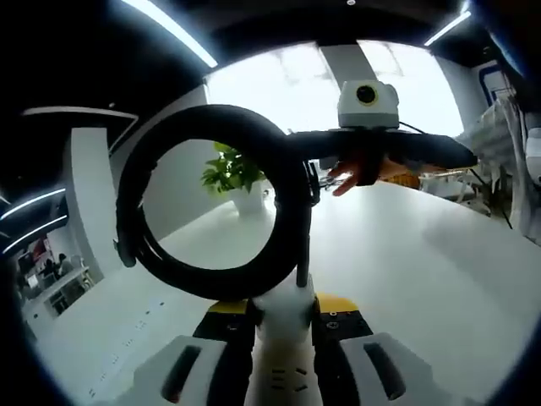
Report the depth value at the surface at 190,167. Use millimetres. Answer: 2158
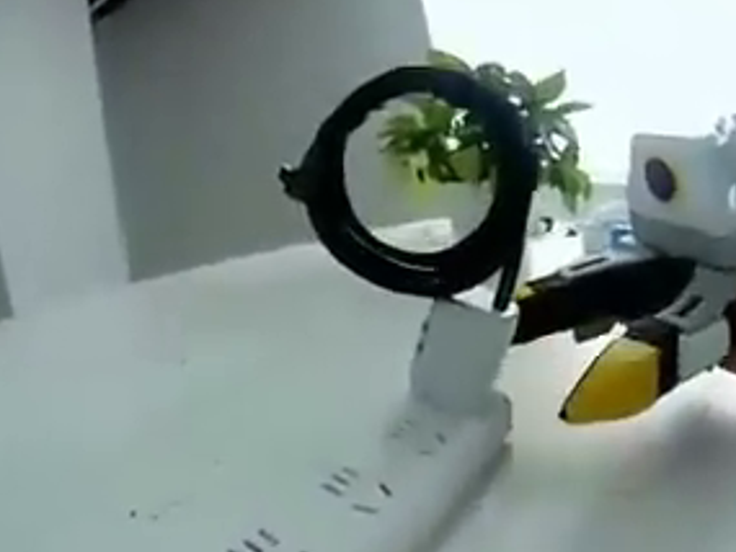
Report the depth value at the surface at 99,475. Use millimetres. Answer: 239
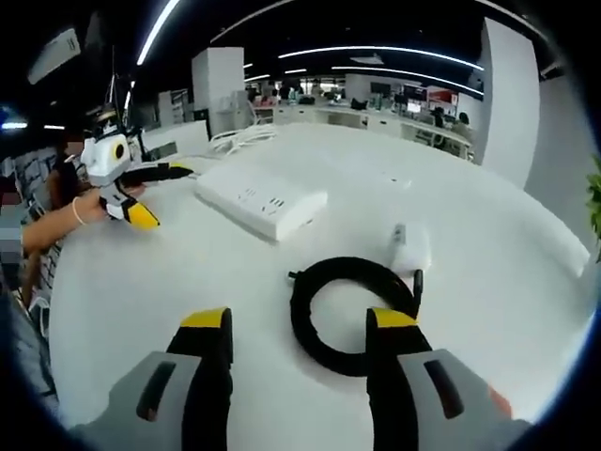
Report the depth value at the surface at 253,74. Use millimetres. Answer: 3963
